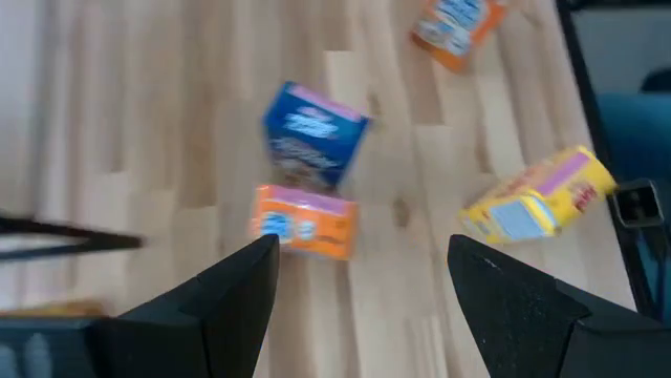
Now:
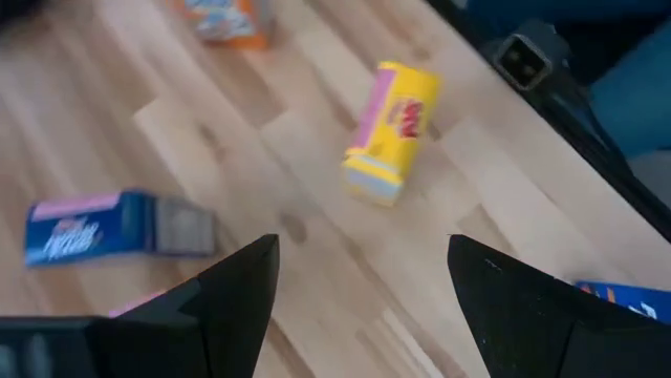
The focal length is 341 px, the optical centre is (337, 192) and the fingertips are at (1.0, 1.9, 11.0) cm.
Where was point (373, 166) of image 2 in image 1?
[542, 212]
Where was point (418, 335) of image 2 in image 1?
[447, 343]
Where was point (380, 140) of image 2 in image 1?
[557, 197]
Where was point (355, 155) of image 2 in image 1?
[534, 197]
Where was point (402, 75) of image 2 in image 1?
[592, 164]
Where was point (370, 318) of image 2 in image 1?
[420, 315]
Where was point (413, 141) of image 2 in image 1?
[578, 213]
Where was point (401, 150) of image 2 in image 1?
[568, 214]
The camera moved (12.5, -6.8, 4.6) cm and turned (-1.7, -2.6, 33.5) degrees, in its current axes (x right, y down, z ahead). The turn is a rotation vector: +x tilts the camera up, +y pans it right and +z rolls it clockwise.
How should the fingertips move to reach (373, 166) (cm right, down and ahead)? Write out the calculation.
Same point in image 1: (542, 212)
Lens distortion: small
Corrected for the turn = (542, 212) rotated by (1.7, 2.6, -33.5) degrees = (537, 78)
Disparity in x = 537 - 373 = 164 px
Pixels from centre = 537 - 337 = 200 px
Depth = (focal length * move right - pixels from centre * move ahead) / disparity = (341 * 12.5 - 200 * 4.6) / 164 = (4262.5 - 920) / 164 = 3342.5 / 164 = 20.4 cm
Right of the camera = (x - centre x) * depth / focal length = (373 - 337) * 20.4 / 341 = 2.2 cm
Down from the camera = (y - centre y) * depth / focal length = (166 - 192) * 20.4 / 341 = -1.6 cm
From the fingertips = (right, down, depth) - fingertips = (2.2, -1.6, 20.4) - (1.0, 1.9, 11.0) = (1.2, -3.5, 9.4) cm
Is that point where the fingertips would close? no
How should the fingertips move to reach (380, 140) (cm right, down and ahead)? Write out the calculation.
Same point in image 1: (557, 197)
Lens distortion: small
Corrected for the turn = (557, 197) rotated by (1.7, 2.6, -33.5) degrees = (542, 56)
Disparity in x = 542 - 380 = 162 px
Pixels from centre = 542 - 337 = 205 px
Depth = (focal length * move right - pixels from centre * move ahead) / disparity = (341 * 12.5 - 205 * 4.6) / 162 = (4262.5 - 943) / 162 = 3319.5 / 162 = 20.5 cm
Right of the camera = (x - centre x) * depth / focal length = (380 - 337) * 20.5 / 341 = 2.6 cm
Down from the camera = (y - centre y) * depth / focal length = (140 - 192) * 20.5 / 341 = -3.1 cm
From the fingertips = (right, down, depth) - fingertips = (2.6, -3.1, 20.5) - (1.0, 1.9, 11.0) = (1.6, -5.0, 9.5) cm
Is that point where the fingertips would close? no
